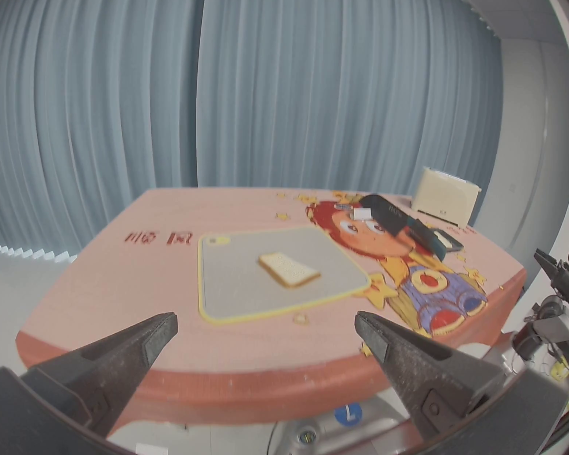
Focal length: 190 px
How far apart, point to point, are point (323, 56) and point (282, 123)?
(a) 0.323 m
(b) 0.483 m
(b)
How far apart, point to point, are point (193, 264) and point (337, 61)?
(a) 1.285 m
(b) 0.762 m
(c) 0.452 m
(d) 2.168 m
(a)
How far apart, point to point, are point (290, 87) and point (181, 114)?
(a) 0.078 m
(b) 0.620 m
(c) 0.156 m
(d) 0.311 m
(b)
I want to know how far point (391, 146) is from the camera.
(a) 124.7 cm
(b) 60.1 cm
(a)
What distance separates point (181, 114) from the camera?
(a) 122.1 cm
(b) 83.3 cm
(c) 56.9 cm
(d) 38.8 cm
(b)
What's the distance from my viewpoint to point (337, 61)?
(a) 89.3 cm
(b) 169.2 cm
(a)
